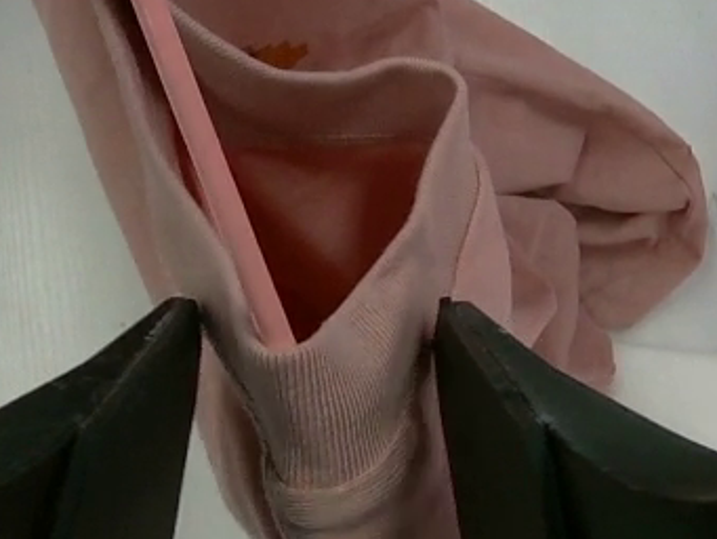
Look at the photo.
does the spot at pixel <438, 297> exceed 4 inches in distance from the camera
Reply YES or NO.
YES
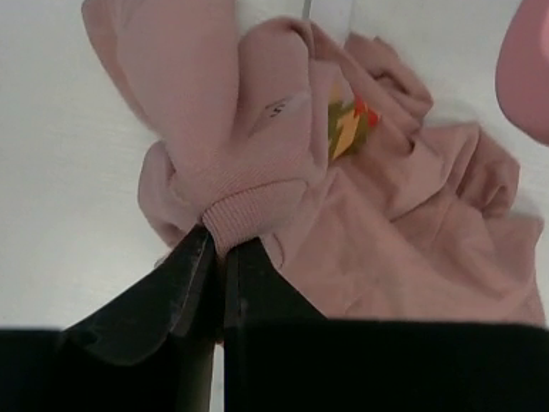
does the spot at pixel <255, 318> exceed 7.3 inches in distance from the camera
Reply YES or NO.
NO
